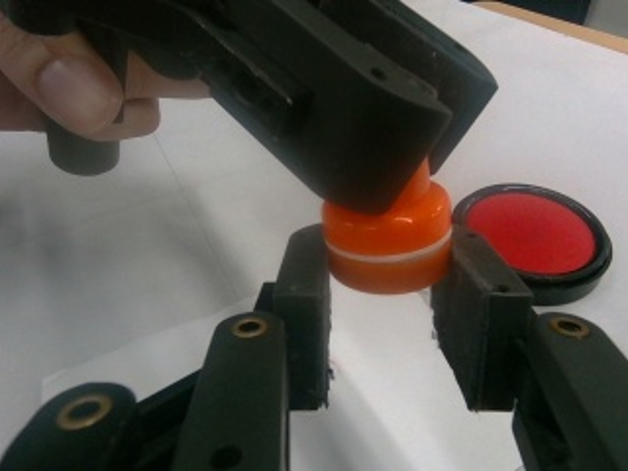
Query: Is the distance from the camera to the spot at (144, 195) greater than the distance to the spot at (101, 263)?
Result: Yes.
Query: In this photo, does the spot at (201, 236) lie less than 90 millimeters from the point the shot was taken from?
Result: No.
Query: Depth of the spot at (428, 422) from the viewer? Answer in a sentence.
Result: The spot at (428, 422) has a depth from the camera of 139 millimeters.
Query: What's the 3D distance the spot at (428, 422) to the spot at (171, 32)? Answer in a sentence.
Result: The actual distance between the spot at (428, 422) and the spot at (171, 32) is close to 133 millimeters.
